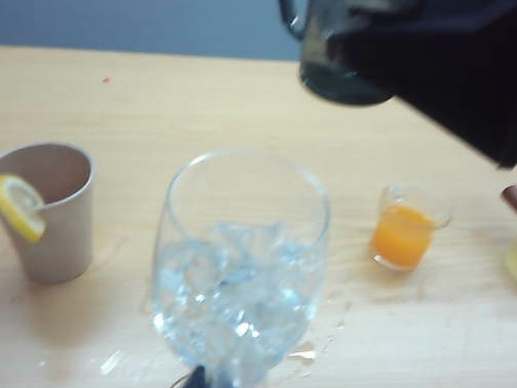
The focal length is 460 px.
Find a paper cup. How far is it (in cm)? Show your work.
Position in the image: (58, 170)
Edges: (37, 143), (37, 282)
Apparent size = 282 − 143 = 139 px
Real size ≈ 11.0 cm
Depth = focal length × real size / apparent size = 460 × 11.0 / 139 = 36.4 cm
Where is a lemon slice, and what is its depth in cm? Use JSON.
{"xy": [17, 200], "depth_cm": 29.3}
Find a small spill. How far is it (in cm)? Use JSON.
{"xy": [110, 364], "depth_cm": 33.2}
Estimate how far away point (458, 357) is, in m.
0.372
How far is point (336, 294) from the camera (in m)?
0.405
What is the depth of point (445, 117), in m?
0.178
